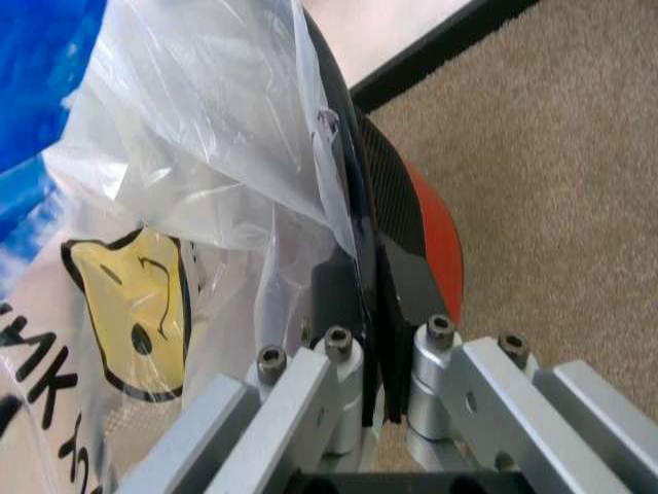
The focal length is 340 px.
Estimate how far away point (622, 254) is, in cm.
31.5
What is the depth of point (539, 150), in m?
0.377
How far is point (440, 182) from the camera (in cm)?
43.8
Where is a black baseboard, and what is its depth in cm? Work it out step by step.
Location: (418, 56)
Opposite edges: (432, 30), (451, 58)
Size in the image = √((451 − 432)² + (58 − 30)²) = 34 px
True size ≈ 4.5 cm
Distance from the camera = focal length × true size / size in the image = 340 × 4.5 / 34 = 45.0 cm
